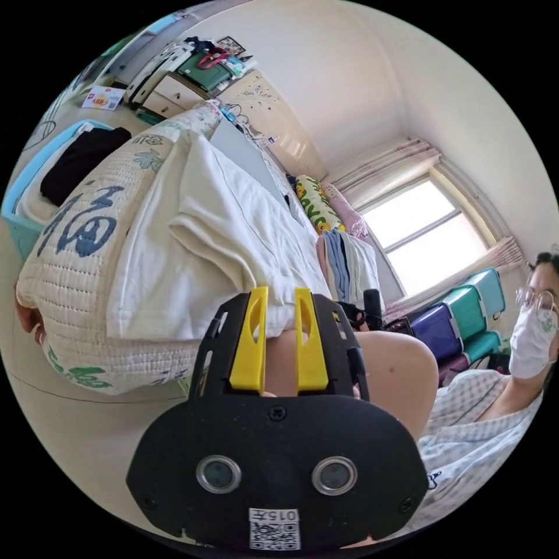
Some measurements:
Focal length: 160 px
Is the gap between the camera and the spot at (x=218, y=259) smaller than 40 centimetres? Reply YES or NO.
YES
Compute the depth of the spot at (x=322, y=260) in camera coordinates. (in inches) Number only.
26
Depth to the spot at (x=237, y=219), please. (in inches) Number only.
7
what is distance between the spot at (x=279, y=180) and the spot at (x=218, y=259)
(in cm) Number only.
126
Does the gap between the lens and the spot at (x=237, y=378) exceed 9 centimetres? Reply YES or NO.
NO
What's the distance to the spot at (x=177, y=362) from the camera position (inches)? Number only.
6
